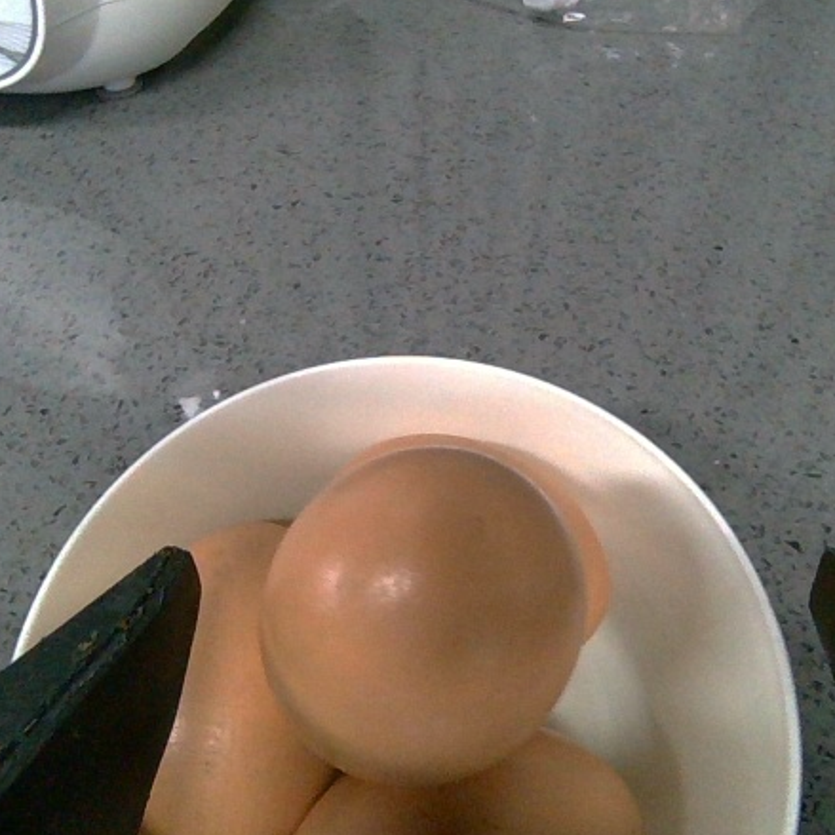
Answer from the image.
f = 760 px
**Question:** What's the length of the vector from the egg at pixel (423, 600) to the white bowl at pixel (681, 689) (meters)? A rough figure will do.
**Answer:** Approximately 0.07 m.

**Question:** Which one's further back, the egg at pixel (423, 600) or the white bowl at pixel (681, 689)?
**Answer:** The white bowl.

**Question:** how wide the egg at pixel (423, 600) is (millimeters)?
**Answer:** Approximately 40 mm.

